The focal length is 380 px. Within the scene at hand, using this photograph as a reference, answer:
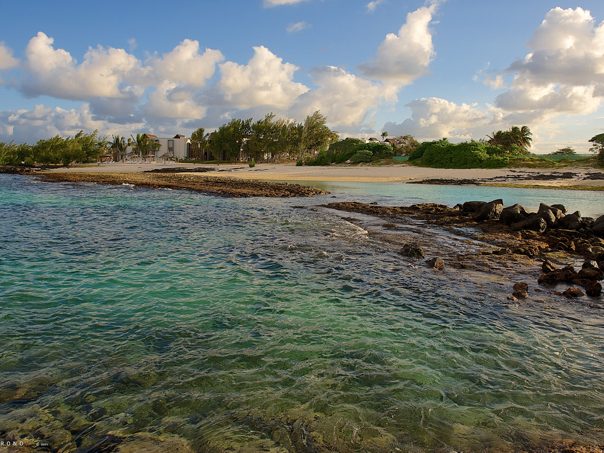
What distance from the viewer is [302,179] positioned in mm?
51697

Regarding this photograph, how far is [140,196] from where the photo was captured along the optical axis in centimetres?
2918

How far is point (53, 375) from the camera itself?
4.79m

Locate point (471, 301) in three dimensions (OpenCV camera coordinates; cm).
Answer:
(338, 150, 750)

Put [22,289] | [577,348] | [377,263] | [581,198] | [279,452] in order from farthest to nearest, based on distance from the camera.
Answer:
1. [581,198]
2. [377,263]
3. [22,289]
4. [577,348]
5. [279,452]

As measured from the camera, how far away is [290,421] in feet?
13.0

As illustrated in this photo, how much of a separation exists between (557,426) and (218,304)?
18.2 feet

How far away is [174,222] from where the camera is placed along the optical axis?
17.3 meters

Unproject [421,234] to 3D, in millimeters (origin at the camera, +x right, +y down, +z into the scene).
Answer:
(4730, 319, 14922)

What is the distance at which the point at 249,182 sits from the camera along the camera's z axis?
40662mm

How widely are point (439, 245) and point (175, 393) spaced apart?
10460 millimetres

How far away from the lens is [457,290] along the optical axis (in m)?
8.23

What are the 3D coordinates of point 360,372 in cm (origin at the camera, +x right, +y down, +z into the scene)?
(76, 189, 494)

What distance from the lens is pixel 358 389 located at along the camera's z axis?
4.55 meters

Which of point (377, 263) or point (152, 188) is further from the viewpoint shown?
point (152, 188)

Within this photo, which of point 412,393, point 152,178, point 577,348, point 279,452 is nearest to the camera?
point 279,452

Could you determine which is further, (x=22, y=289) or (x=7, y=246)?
(x=7, y=246)

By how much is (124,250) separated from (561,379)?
36.7ft

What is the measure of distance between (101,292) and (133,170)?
6834 centimetres

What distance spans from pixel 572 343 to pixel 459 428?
3141mm

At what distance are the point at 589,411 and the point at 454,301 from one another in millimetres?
3488

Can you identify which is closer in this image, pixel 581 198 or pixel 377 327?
pixel 377 327

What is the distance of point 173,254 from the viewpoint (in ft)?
37.5
